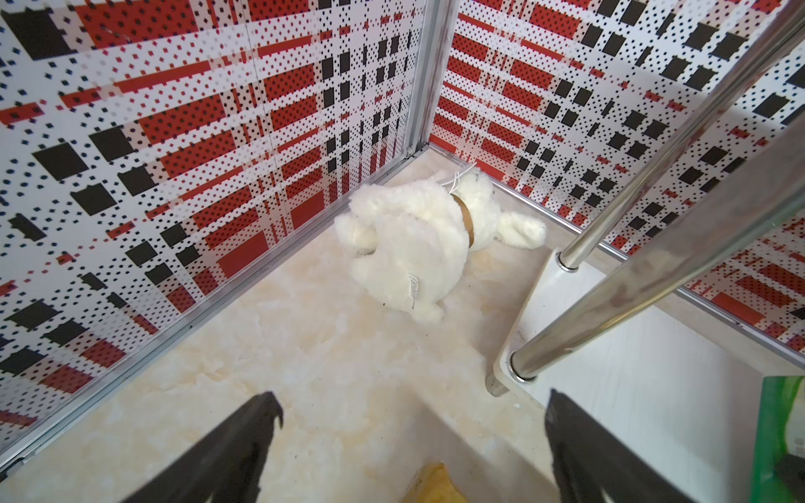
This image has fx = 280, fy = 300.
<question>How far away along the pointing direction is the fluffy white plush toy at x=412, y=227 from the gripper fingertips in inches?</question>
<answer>8.0 inches.</answer>
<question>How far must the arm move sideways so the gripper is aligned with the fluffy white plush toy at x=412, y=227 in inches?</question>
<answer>Right 0.3 inches.</answer>
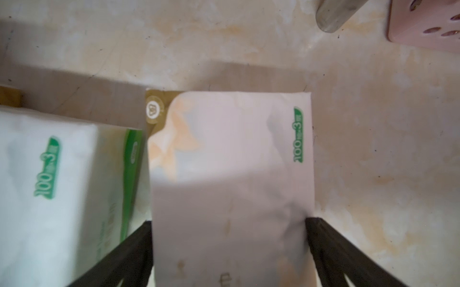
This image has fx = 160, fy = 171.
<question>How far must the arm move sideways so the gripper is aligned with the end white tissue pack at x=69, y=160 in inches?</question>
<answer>Left 3.2 inches.</answer>
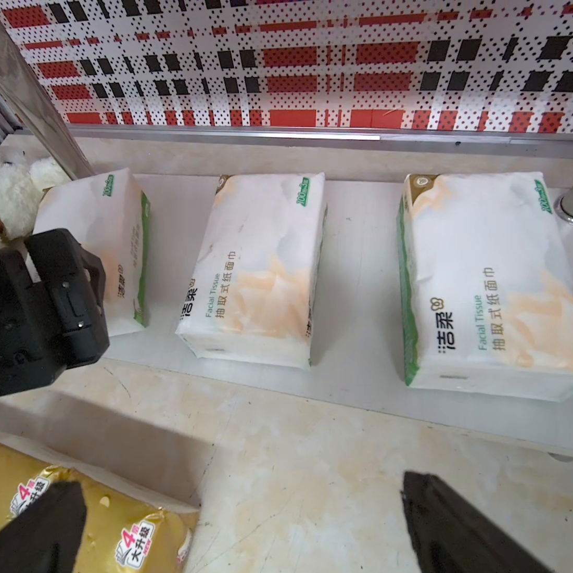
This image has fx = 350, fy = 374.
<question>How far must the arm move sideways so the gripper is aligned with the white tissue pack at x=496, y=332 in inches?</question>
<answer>Right 5.5 inches.</answer>
